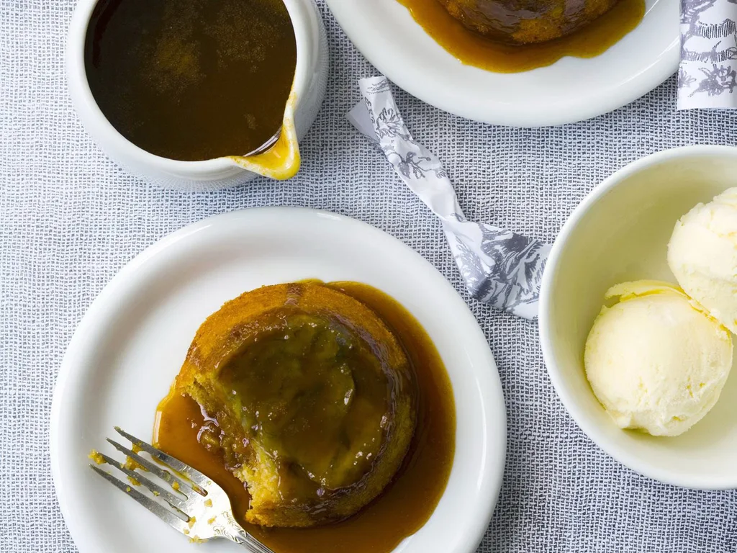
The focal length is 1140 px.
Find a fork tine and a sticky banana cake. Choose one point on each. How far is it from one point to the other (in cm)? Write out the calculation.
Fork tine: at (147, 501), depth ≈ 40.6 cm
Sticky banana cake: at (302, 399), depth ≈ 38.2 cm
Difference across the image ≈ 6.9 cm
Depth difference = 40.6 − 38.2 = 2.4 cm
Straight-line distance = √(difference across the image² + depth difference²) = √(6.9² + 2.4²) = 7.3 cm
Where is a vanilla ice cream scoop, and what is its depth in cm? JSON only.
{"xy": [656, 358], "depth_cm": 37.4}
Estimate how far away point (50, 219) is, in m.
0.43
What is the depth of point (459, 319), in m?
0.41
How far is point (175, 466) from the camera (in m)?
0.41
